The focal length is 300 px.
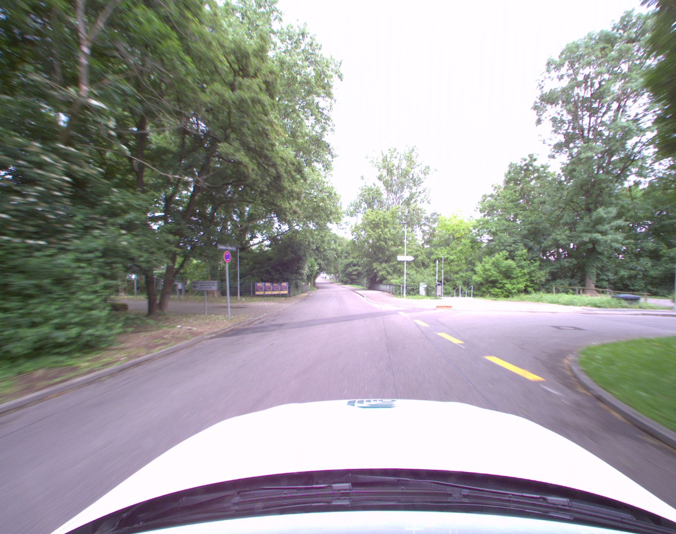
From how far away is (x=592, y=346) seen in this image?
5908mm

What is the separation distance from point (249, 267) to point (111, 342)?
2112cm

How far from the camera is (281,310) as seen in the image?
53.2 ft

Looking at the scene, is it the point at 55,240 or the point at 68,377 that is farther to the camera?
the point at 55,240

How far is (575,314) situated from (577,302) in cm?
468

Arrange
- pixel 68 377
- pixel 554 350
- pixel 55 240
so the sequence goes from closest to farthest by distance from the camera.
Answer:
1. pixel 68 377
2. pixel 554 350
3. pixel 55 240

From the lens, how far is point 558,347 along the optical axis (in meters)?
6.48

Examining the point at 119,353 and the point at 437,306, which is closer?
the point at 119,353

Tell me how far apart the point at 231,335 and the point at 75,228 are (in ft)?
14.2

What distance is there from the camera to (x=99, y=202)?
814 cm

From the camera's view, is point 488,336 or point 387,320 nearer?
point 488,336

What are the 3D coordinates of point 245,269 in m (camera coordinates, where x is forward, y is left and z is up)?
(28.34, 8.20, -0.29)

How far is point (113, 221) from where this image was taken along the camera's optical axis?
8.19m

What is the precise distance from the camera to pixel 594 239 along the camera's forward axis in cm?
2409

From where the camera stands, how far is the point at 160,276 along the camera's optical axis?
1205 centimetres

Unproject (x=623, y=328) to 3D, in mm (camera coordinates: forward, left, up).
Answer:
(9014, -9484, -1982)

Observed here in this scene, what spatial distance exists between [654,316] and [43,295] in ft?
68.8

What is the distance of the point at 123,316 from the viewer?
7.63m

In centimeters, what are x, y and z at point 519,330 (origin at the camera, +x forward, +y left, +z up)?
(879, -566, -195)

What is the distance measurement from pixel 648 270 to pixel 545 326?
83.3ft

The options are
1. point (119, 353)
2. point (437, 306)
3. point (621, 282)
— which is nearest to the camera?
point (119, 353)

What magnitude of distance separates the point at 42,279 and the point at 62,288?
0.45 metres

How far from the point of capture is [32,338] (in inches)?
229
